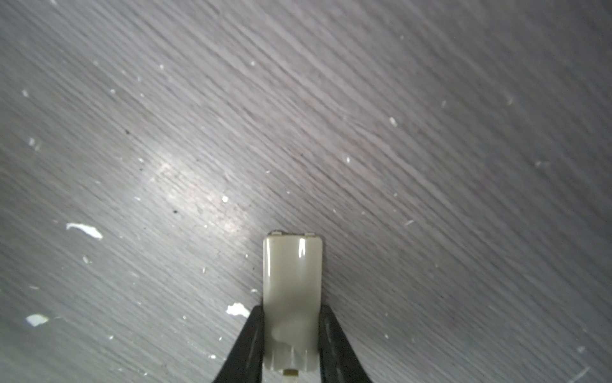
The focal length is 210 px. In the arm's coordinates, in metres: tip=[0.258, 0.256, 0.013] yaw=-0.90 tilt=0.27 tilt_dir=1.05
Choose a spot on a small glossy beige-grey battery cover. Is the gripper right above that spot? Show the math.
Small glossy beige-grey battery cover: at (293, 272)
Spot straight below the gripper: (290, 316)
Gap right in the picture: about 0.002 m
Gap up in the picture: about 0.022 m
Picture right, in the arm's axes = (cos(yaw), sin(yaw)) = (cos(-0.90), sin(-0.90)) = (0.622, -0.783)
Picture up, in the arm's axes = (-sin(yaw), cos(yaw)) = (0.783, 0.622)
Move = gap right * picture right + gap up * picture up = 0.002 * (0.622, -0.783) + 0.022 * (0.783, 0.622) = (0.018, 0.012) m
Goal = tip + move = (0.258, 0.256) + (0.018, 0.012) = (0.276, 0.268) m
Distance to move = sqrt(0.018^2 + 0.012^2) = 0.022 m
Lined up (within 0.02 m)? 0.022 >= 0.02, so no
